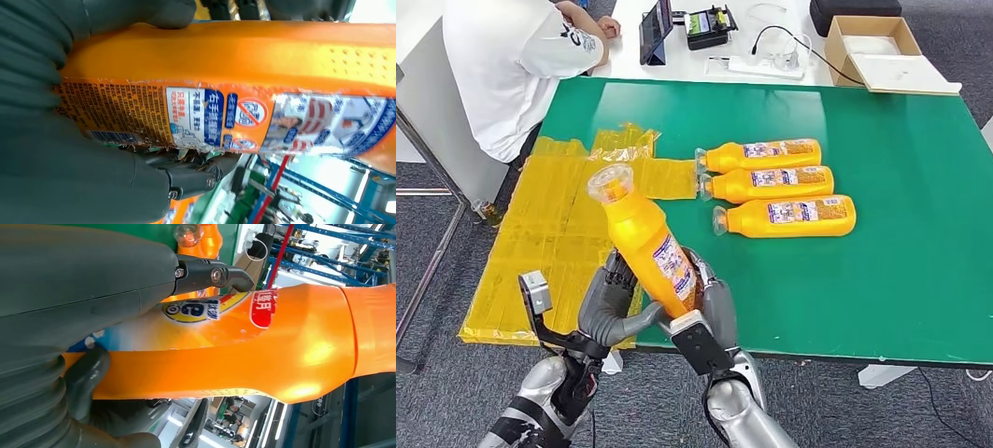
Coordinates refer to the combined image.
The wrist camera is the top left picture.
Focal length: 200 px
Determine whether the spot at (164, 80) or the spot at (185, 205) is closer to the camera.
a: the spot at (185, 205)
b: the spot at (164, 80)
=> b
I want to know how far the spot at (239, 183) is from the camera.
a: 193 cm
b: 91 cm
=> b
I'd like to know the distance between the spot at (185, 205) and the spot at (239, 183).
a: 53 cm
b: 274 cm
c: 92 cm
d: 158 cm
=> a
